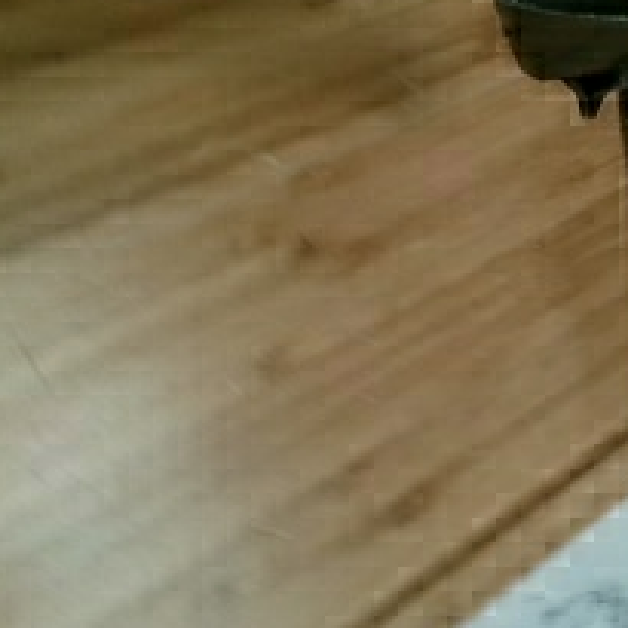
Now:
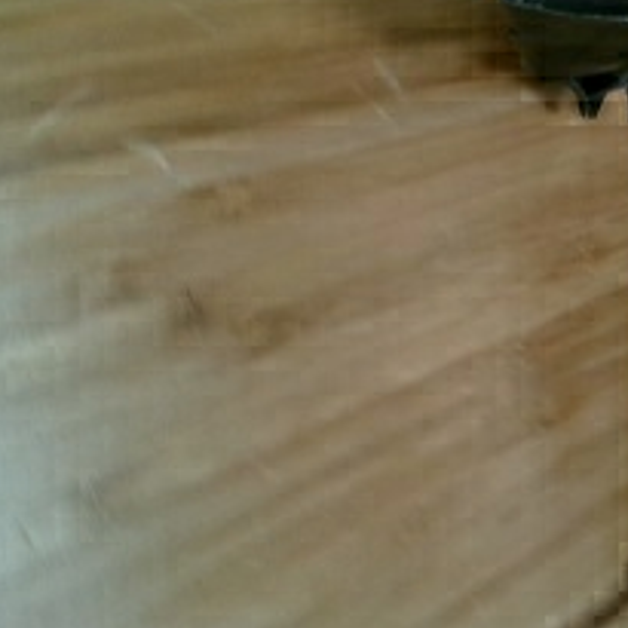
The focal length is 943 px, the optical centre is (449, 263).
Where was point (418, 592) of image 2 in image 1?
[488, 416]
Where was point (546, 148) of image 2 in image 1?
[530, 105]
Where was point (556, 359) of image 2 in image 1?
[564, 251]
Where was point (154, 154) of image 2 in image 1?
[266, 157]
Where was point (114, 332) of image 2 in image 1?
[263, 265]
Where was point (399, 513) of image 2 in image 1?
[465, 364]
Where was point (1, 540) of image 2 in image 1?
[221, 391]
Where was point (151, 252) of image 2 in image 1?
[276, 214]
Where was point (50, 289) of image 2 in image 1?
[222, 244]
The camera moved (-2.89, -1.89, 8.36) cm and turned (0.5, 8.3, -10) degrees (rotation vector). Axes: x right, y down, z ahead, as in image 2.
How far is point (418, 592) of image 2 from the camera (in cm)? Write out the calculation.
In image 1: (488, 416)
Lens distortion: small
Corrected for the turn = (488, 416) rotated by (-0.5, -8.3, 10) degrees = (323, 418)
Disparity in y = 418 - 592 = -174 px
Pixels from centre = 418 - 263 = 155 px
Depth = (focal length · move down - pixels from centre · move ahead) / disparity = (943 · (-1.89) - 155 · 8.36) / (-174) = (-1782.27 - 1295.8) / (-174) = -3078.07 / (-174) = 17.7 cm
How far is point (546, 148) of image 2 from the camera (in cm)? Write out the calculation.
In image 1: (530, 105)
Lens distortion: small
Corrected for the turn = (530, 105) rotated by (-0.5, -8.3, 10) degrees = (419, 119)
Disparity in x = 419 - 546 = -127 px
Pixels from centre = 419 - 449 = -30 px
Depth = (focal length · move right - pixels from centre · move ahead) / disparity = (943 · (-2.89) - (-30) · 8.36) / (-127) = (-2725.27 - (-250.8)) / (-127) = -2474.47 / (-127) = 19.5 cm
